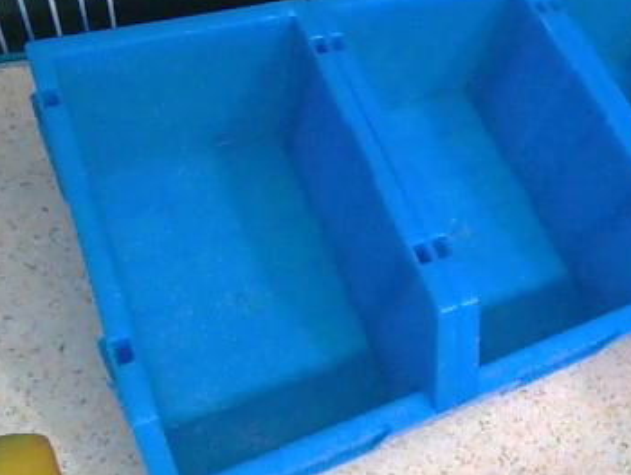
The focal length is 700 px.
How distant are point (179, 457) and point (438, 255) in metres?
0.178

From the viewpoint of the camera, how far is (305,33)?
39.4 cm

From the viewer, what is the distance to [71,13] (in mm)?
499

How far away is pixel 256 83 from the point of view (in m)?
0.435

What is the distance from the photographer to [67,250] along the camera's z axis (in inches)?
17.24

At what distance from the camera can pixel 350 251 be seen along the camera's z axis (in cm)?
42.0

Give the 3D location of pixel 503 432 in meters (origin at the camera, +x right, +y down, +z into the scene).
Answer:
(0.114, 0.118, 0.417)

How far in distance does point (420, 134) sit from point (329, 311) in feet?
0.510

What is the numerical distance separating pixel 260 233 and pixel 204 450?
0.445ft

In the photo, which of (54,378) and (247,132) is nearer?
(54,378)

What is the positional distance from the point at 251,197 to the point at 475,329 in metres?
0.187

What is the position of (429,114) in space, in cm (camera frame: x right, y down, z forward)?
(8.6, -9.2, 51.6)

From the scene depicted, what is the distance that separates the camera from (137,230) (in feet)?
1.458

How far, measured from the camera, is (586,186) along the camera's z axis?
16.89 inches

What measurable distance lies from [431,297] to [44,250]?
0.241 m

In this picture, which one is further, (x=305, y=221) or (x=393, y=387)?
(x=305, y=221)

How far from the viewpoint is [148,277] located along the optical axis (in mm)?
432

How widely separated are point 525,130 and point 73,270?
1.003 feet

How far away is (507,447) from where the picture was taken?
0.413m

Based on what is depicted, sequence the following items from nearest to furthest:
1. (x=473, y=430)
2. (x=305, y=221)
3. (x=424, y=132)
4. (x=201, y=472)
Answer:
(x=201, y=472) < (x=473, y=430) < (x=305, y=221) < (x=424, y=132)

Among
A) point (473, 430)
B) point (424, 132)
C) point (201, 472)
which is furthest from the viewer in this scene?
point (424, 132)

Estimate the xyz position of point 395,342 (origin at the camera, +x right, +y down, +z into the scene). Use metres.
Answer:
(0.045, 0.058, 0.388)
